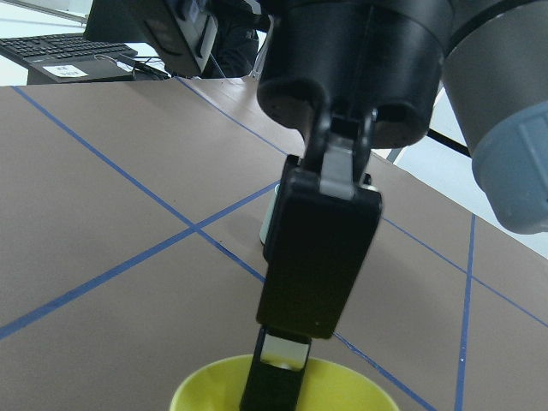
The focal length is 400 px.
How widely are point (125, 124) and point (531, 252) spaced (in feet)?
3.46

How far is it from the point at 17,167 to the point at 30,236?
0.419 ft

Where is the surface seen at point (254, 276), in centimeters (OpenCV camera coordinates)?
(-2.5, 9.2, 52.0)

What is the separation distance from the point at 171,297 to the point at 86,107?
42.9 cm

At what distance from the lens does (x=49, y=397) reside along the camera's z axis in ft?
1.00

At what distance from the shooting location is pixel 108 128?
26.19 inches

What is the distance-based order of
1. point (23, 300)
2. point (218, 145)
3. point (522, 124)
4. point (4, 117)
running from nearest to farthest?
point (522, 124)
point (23, 300)
point (4, 117)
point (218, 145)

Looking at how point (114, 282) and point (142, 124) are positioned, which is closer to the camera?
point (114, 282)

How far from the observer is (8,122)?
0.56m

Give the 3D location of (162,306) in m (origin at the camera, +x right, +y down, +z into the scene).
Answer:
(-0.118, 0.106, 0.420)

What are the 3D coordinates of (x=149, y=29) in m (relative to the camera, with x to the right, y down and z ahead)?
(-0.052, -0.074, 0.165)

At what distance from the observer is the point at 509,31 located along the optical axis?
210mm

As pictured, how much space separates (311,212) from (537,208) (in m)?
0.14

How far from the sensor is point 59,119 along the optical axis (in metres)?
0.62

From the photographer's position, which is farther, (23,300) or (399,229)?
(399,229)

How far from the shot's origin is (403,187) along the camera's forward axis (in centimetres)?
105.4

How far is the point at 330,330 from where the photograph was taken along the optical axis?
148 millimetres

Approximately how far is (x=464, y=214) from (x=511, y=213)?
958 millimetres

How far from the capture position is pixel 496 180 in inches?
8.45

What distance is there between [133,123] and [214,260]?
34.3 centimetres

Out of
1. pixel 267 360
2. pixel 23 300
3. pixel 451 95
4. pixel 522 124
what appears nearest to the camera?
pixel 267 360

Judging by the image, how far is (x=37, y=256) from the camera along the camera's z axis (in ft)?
1.33

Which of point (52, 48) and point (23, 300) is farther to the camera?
point (52, 48)
